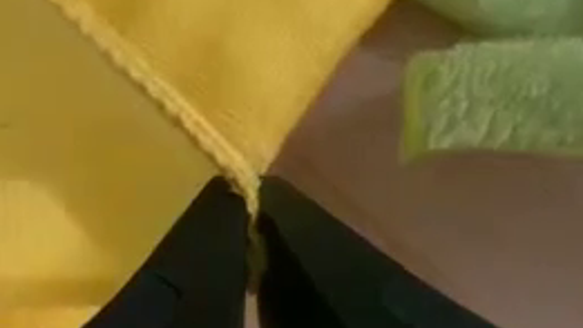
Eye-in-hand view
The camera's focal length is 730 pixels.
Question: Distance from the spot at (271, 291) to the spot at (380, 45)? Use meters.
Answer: 0.098 m.

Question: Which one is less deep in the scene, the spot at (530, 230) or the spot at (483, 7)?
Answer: The spot at (483, 7).

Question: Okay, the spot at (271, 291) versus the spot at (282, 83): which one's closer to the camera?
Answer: The spot at (271, 291).

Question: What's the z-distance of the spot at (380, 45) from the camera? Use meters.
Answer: 0.174 m.

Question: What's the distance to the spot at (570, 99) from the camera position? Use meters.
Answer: 0.134 m.

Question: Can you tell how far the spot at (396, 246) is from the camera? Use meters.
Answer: 0.178 m.

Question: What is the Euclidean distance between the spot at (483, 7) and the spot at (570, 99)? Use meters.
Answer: 0.029 m.

